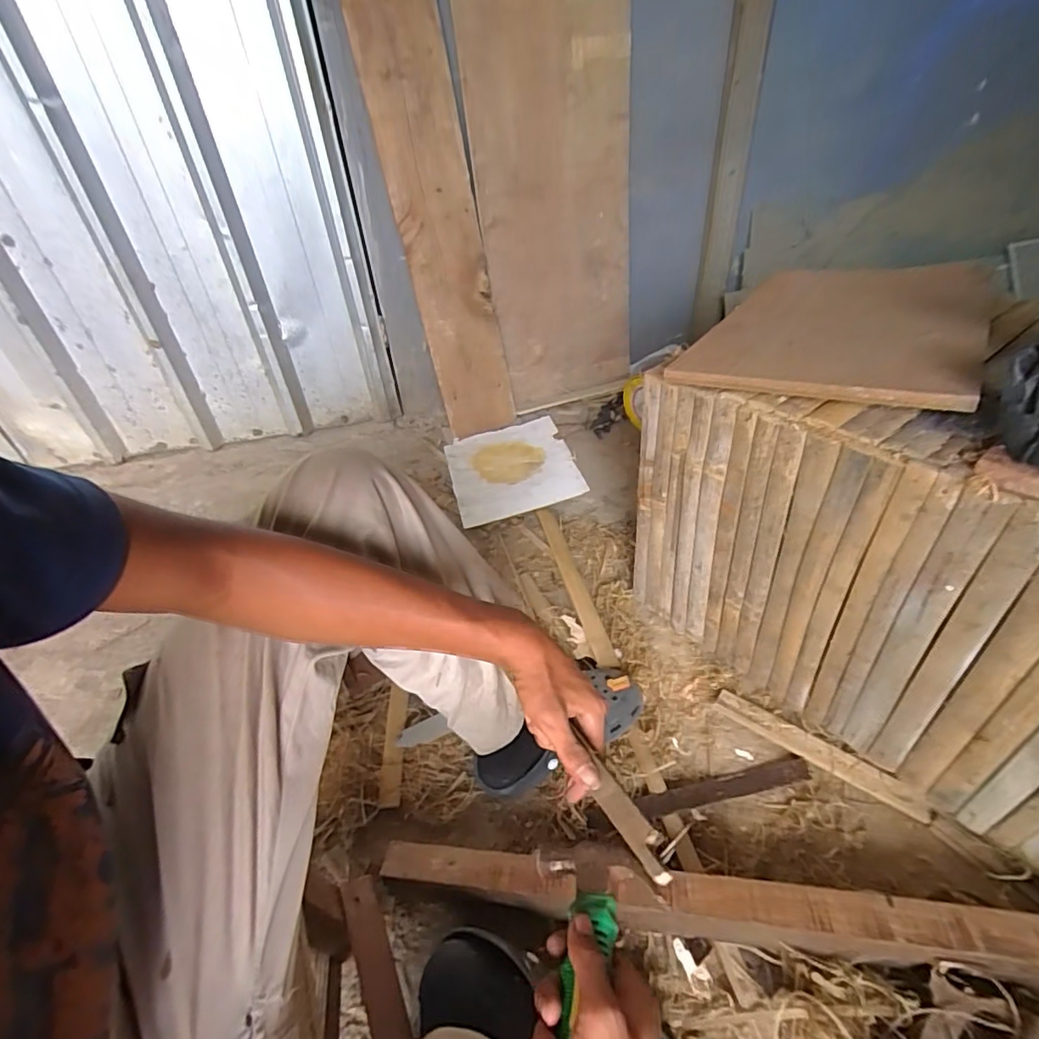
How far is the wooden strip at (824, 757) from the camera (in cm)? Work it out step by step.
Opposite edges: (716, 699), (933, 814)
Actual size ≈ 32.4 cm
Size in pixels = √((933 - 716)² + (814 - 699)²) = 246 px
Focal length ≈ 530 px
Depth = focal length × actual size / size in pixels = 530 × 32.4 / 246 = 69.8 cm
